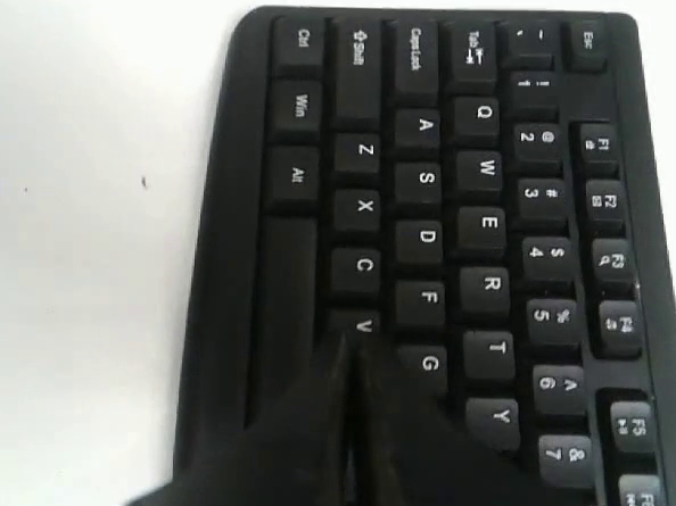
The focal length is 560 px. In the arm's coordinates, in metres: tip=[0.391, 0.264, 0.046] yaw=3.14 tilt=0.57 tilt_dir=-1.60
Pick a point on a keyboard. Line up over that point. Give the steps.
Keyboard: at (433, 177)
Going straight down, the gripper lands at: (346, 393)
Error right in the picture: about 0.027 m
Error up in the picture: about 0.065 m
Picture right, in the arm's axes = (cos(yaw), sin(yaw)) = (cos(3.14), sin(3.14)) = (-1.000, 0.002)
Picture up, in the arm's axes = (-sin(yaw), cos(yaw)) = (-0.002, -1.000)
Move = error right * picture right + error up * picture up = 0.027 * (-1.000, 0.002) + 0.065 * (-0.002, -1.000) = (-0.027, -0.065) m
Target = tip + move = (0.391, 0.264) + (-0.027, -0.065) = (0.364, 0.199) m
Distance to move = sqrt((-0.027)^2 + (-0.065)^2) = 0.070 m
Already lined up (within 0.02 m)? 0.070 >= 0.02, so no
